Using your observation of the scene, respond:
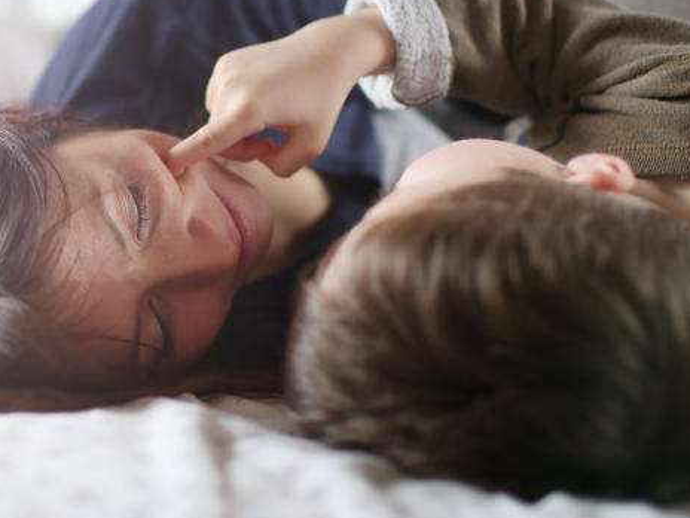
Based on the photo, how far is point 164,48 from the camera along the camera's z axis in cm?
84

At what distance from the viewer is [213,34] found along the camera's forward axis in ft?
2.76

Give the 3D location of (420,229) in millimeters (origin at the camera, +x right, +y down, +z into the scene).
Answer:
(34, -14, 447)

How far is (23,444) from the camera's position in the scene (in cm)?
44

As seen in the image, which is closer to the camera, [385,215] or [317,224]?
[385,215]

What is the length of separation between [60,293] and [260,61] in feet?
0.66

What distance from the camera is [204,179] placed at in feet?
2.16

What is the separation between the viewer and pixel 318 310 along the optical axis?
472 mm

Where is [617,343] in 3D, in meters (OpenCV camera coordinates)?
(0.11, 0.03, 0.41)

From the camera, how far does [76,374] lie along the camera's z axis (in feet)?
1.91

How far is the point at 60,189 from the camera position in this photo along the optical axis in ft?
1.93

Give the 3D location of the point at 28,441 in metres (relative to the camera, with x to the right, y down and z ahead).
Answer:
(-0.15, 0.09, 0.44)

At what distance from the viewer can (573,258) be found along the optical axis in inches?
16.4

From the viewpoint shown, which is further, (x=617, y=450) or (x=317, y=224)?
(x=317, y=224)

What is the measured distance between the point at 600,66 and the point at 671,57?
0.05m

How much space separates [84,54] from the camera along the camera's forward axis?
871 mm

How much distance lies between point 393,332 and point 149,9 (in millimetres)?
544

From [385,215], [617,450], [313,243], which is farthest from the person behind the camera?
[313,243]

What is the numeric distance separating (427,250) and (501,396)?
0.24 ft

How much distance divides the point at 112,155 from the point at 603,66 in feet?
1.16

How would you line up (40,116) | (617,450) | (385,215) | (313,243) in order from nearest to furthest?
(617,450) → (385,215) → (40,116) → (313,243)

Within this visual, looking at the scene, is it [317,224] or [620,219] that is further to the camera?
[317,224]

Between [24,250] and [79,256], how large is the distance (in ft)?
0.12
